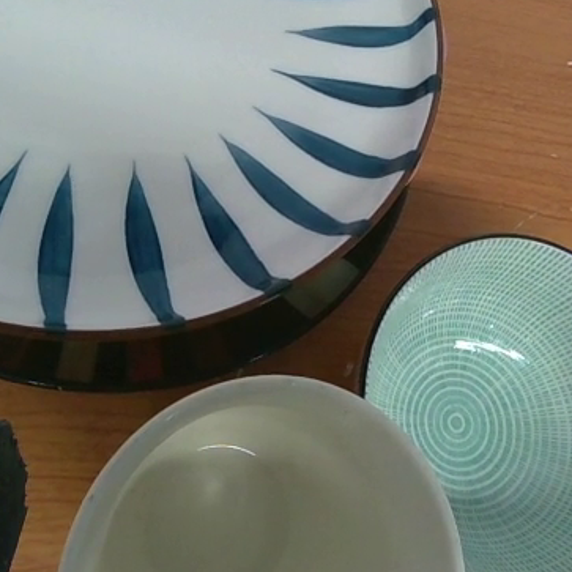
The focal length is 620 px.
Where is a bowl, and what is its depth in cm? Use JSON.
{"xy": [268, 492], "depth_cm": 21.8}
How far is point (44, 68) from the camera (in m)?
0.178
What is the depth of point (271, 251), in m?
0.171
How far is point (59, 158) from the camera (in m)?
0.169
